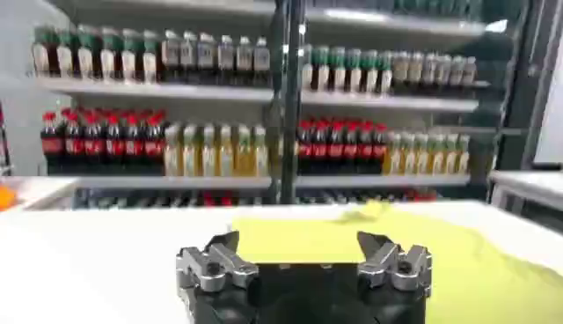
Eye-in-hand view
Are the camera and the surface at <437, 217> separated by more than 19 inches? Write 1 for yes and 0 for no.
1
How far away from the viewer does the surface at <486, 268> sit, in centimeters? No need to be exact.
~48 centimeters
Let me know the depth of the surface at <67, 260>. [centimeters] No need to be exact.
~45 centimeters
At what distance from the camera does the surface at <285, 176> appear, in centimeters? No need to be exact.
~114 centimeters
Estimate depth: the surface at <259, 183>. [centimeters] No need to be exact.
~120 centimeters
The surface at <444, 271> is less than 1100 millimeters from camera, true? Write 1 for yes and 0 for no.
1
